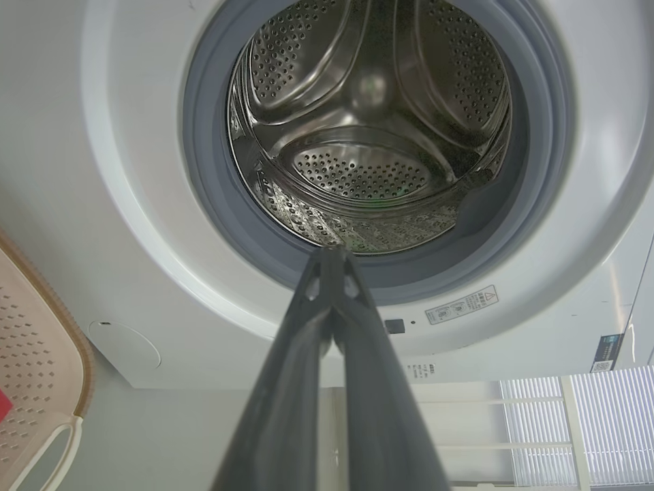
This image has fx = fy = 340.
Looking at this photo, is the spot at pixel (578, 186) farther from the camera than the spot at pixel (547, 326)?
No
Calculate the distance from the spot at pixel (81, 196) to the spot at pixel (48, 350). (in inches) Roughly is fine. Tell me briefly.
approx 7 inches
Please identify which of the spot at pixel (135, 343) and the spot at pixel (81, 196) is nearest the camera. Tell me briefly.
That would be the spot at pixel (81, 196).
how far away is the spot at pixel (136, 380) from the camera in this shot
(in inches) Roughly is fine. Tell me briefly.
It's about 22 inches away.
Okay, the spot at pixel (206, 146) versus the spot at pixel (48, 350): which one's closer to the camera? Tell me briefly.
It looks like the spot at pixel (206, 146) is nearer.
